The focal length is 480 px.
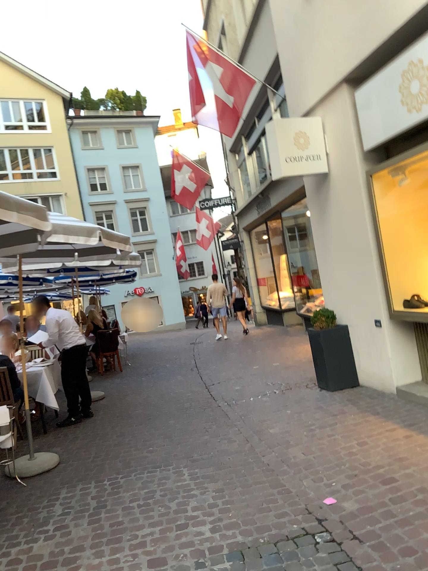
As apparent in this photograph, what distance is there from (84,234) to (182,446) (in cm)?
205

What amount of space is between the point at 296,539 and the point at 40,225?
216cm

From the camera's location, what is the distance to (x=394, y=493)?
286 centimetres

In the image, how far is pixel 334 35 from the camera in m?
4.76

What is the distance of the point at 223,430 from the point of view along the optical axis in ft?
14.9

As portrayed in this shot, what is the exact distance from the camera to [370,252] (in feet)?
15.1

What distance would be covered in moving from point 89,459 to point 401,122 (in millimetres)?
3937

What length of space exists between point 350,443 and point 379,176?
8.22ft

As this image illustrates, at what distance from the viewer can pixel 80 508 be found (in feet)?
10.8

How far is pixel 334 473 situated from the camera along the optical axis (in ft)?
10.7

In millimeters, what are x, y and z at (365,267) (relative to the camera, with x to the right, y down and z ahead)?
(1514, -115, 4730)

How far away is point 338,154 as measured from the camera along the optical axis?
197 inches

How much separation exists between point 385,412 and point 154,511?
7.47 feet

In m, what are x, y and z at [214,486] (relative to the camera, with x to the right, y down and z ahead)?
(0.01, 1.45, 3.35)

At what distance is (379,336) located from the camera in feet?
15.4

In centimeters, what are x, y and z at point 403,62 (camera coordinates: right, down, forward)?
(152, -173, 381)

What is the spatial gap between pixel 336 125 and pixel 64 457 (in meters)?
4.26

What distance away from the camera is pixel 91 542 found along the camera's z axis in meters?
2.82
